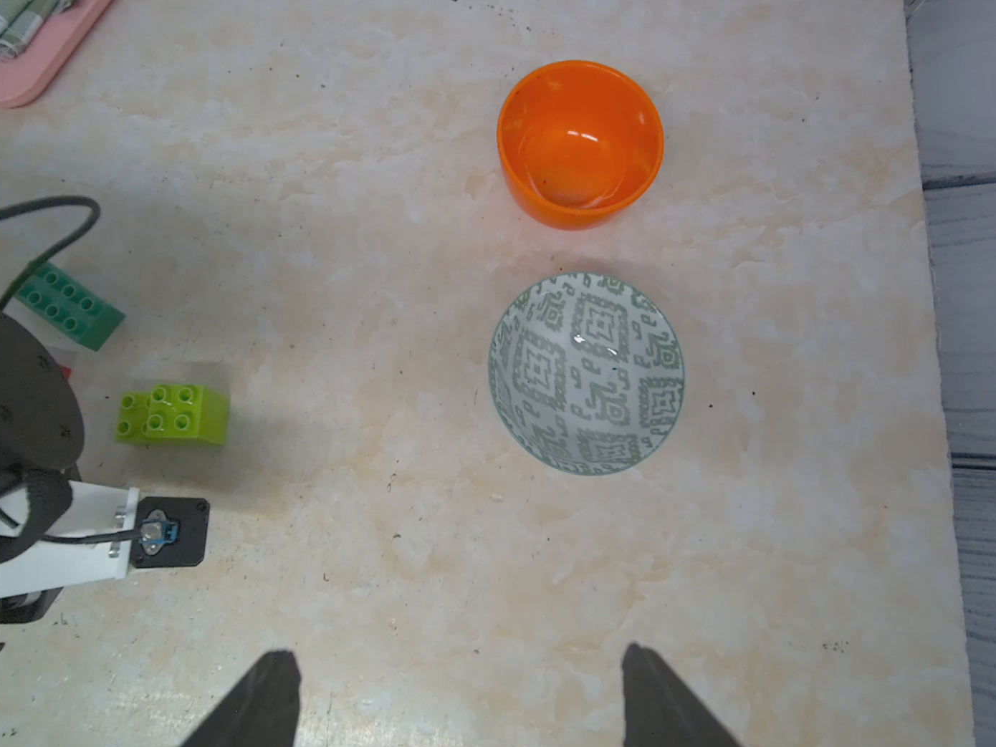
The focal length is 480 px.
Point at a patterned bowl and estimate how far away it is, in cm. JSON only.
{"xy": [584, 364], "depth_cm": 31.8}
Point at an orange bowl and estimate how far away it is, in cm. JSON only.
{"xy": [580, 129], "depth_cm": 34.3}
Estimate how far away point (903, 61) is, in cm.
38.6
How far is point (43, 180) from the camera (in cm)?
36.0
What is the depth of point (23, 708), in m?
0.292
